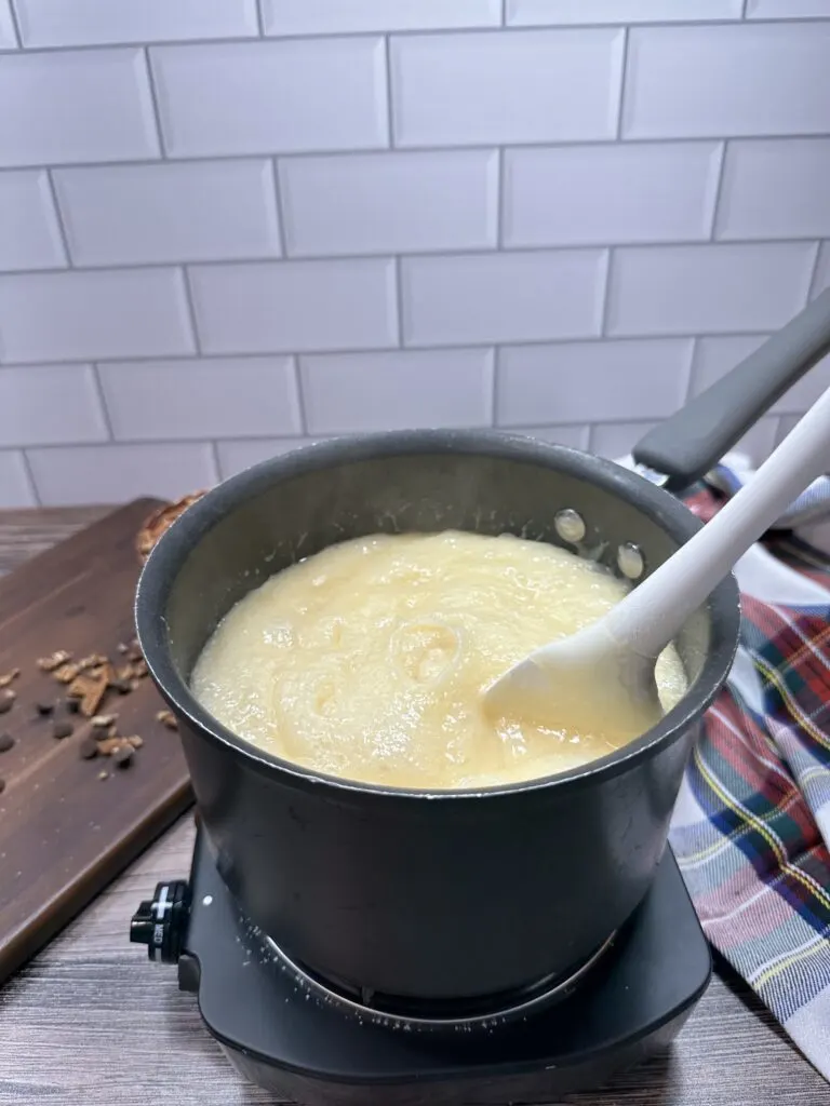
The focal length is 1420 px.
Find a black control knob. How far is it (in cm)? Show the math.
Pixel: (163, 921)
Edge pixels: (150, 959), (176, 879)
Size in pixels = √((176 − 150)² + (959 − 879)²) = 84 px
Physical size ≈ 2.6 cm
Depth = focal length × physical size ÷ size in pixels = 1420 × 2.6 ÷ 84 = 44.0 cm
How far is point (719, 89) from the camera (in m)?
0.617
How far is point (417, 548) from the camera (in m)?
0.511
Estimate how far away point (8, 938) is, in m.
0.449
